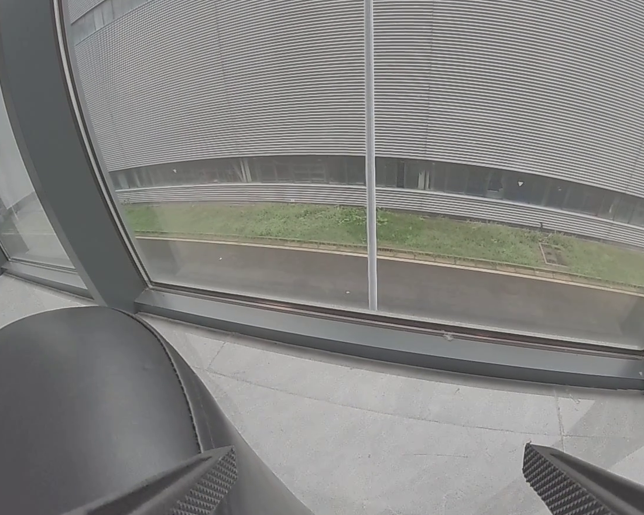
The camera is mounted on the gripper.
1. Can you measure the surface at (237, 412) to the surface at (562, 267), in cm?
69.4
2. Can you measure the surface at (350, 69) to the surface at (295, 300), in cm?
49.8
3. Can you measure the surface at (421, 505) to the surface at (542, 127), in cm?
61.9
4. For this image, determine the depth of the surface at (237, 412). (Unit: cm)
56.4
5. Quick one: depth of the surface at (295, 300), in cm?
72.5
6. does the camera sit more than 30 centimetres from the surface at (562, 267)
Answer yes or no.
yes
